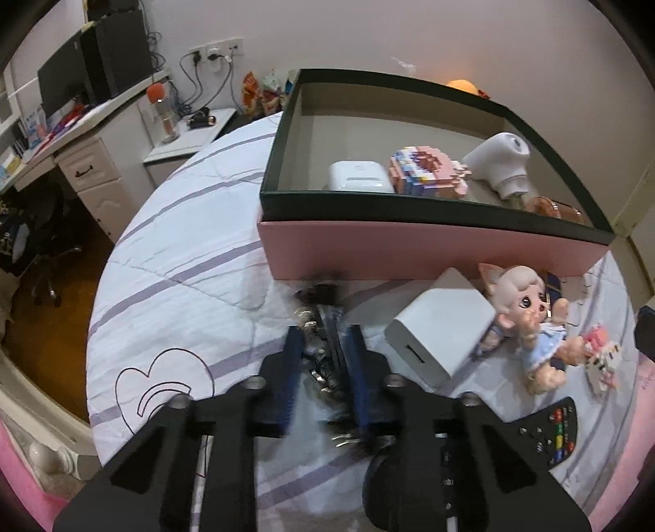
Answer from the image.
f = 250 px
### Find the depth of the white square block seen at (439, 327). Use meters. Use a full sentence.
From the viewpoint of this photo, the white square block seen at (439, 327) is 0.103 m away.

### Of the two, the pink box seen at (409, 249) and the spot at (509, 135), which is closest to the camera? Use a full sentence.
Of the pink box seen at (409, 249) and the spot at (509, 135), nearest the camera position is the pink box seen at (409, 249).

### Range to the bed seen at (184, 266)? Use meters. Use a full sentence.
Relative to the camera, the bed seen at (184, 266) sits at a depth of 0.138 m.

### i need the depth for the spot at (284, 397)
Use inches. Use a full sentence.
The depth of the spot at (284, 397) is 3.0 in.

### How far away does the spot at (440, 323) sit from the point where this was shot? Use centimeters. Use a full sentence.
The camera is separated from the spot at (440, 323) by 10.4 cm.

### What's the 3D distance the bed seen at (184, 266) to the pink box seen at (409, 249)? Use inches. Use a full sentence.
The vector from the bed seen at (184, 266) to the pink box seen at (409, 249) has a length of 5.0 in.

